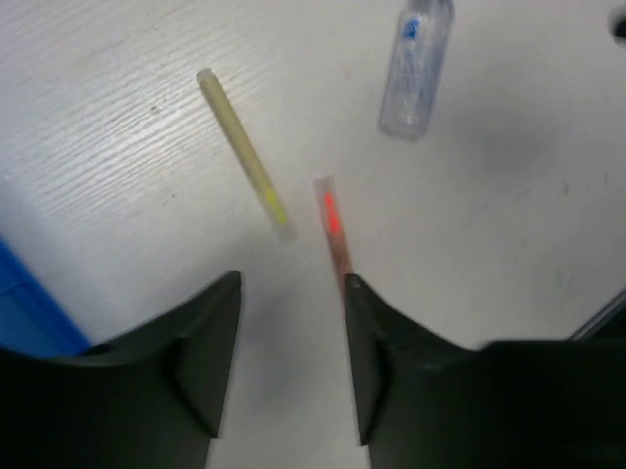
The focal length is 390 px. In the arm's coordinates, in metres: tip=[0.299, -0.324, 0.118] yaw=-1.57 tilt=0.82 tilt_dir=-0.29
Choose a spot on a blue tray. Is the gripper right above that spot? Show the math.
Blue tray: at (35, 327)
Going straight down, the gripper lands at: (249, 245)
Offset right in the picture: about -0.120 m
Offset up in the picture: about -0.038 m
Picture right, in the arm's axes = (cos(yaw), sin(yaw)) = (cos(-1.57), sin(-1.57)) = (0.001, -1.000)
Picture up, in the arm's axes = (-sin(yaw), cos(yaw)) = (1.000, 0.001)
Move = offset right * picture right + offset up * picture up = -0.120 * (0.001, -1.000) + (-0.038) * (1.000, 0.001) = (-0.038, 0.120) m
Goal = tip + move = (0.299, -0.324) + (-0.038, 0.120) = (0.261, -0.204) m
Distance to move = sqrt((-0.038)^2 + 0.120^2) = 0.126 m
Lined up (within 0.02 m)? 0.126 >= 0.02, so no
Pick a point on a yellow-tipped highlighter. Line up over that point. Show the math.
Yellow-tipped highlighter: at (211, 88)
Going straight down, the gripper lands at: (249, 245)
Offset right in the picture: about -0.023 m
Offset up in the picture: about 0.099 m
Picture right, in the arm's axes = (cos(yaw), sin(yaw)) = (cos(-1.57), sin(-1.57)) = (0.001, -1.000)
Picture up, in the arm's axes = (-sin(yaw), cos(yaw)) = (1.000, 0.001)
Move = offset right * picture right + offset up * picture up = -0.023 * (0.001, -1.000) + 0.099 * (1.000, 0.001) = (0.099, 0.023) m
Goal = tip + move = (0.299, -0.324) + (0.099, 0.023) = (0.398, -0.301) m
Distance to move = sqrt(0.099^2 + 0.023^2) = 0.102 m
Lined up to begin with (within 0.02 m)? 0.102 >= 0.02, so no
